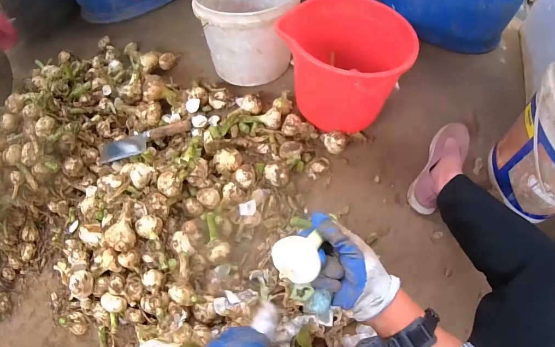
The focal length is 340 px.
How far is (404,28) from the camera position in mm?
658

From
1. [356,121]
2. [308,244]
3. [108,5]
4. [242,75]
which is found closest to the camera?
[308,244]

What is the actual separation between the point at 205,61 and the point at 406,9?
0.66 meters

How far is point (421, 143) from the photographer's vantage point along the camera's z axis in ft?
2.63

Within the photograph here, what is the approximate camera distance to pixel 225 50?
31.11 inches

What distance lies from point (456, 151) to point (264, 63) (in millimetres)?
519

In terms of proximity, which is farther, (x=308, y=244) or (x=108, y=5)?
(x=108, y=5)

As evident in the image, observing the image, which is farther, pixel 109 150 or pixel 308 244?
pixel 109 150

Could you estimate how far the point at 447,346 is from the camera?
30.0cm

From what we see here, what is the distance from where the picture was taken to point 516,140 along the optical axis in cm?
63.0

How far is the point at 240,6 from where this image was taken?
0.90 meters

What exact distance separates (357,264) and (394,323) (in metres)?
0.08

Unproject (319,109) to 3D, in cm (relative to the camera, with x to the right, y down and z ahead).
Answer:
(9.4, -14.7, 75.8)

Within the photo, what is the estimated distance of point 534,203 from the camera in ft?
2.06

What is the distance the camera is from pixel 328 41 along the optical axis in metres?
0.75

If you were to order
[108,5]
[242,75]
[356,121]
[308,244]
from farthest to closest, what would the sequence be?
[108,5] → [242,75] → [356,121] → [308,244]

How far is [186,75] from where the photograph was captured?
37.40 inches

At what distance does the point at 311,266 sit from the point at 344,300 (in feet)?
0.21

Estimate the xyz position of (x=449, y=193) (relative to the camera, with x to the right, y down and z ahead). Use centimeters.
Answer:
(34.5, 3.6, 61.7)

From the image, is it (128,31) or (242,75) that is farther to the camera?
(128,31)

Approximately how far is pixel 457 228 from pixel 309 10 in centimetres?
54.7

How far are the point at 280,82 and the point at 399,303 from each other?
704mm

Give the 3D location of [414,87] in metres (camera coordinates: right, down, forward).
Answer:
(0.388, -0.253, 0.889)
